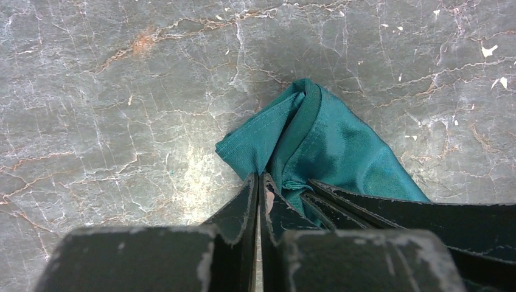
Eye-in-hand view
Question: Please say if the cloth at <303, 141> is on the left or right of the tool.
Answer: Going by the photo, right.

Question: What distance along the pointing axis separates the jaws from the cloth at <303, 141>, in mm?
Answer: The cloth at <303, 141>: 24 millimetres.

